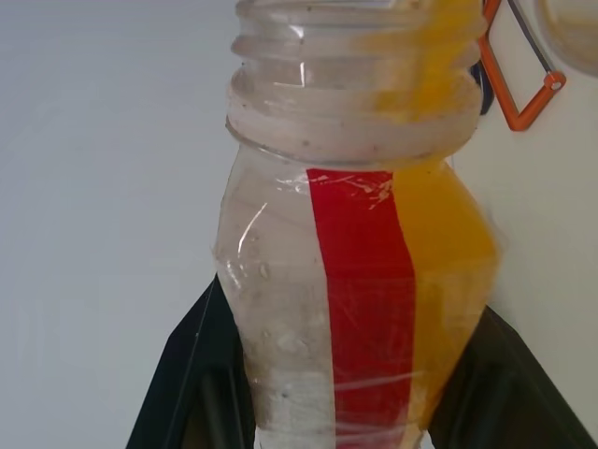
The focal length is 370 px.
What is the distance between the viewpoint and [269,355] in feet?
0.212

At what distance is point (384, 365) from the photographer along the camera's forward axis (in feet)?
0.204

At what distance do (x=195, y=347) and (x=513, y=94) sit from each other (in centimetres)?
46.2

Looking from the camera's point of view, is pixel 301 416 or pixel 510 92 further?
pixel 510 92

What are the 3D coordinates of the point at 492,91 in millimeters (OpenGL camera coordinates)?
(235, 168, -449)

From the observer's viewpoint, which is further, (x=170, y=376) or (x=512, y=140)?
(x=512, y=140)

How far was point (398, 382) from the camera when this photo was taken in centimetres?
6.3

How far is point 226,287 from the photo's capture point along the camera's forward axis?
0.217 feet

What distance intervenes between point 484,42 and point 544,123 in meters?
0.177

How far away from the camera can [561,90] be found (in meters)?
0.326

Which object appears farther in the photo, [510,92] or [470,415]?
[510,92]

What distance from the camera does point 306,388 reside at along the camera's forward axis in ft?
0.213

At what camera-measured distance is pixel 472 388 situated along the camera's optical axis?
6.3 centimetres

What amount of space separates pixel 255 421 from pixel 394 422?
0.026 m

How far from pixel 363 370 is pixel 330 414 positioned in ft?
0.037

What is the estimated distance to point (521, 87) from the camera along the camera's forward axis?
390 mm

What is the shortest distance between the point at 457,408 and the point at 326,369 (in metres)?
0.025

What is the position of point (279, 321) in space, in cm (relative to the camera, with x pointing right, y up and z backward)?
(-0.4, -1.6, -6.3)

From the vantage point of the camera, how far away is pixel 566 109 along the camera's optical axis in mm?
319

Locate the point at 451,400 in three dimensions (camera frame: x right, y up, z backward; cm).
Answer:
(2.7, -3.1, -6.6)

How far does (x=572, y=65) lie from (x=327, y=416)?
375 mm
